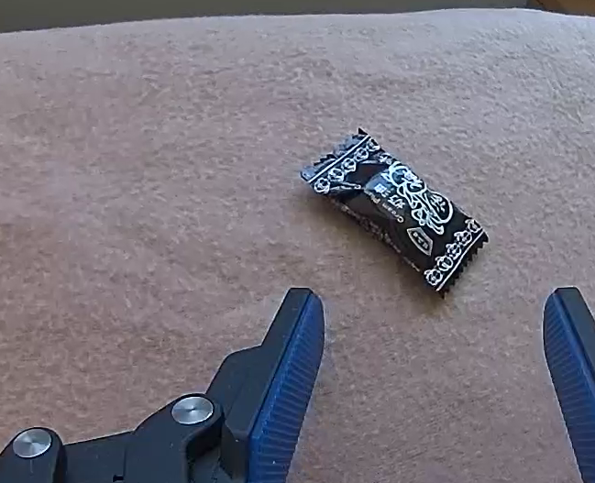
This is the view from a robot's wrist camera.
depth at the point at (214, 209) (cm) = 15.1
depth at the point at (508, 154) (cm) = 17.9
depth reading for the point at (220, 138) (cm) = 16.2
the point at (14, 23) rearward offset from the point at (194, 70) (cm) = 37.3
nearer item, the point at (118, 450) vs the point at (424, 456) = point at (118, 450)
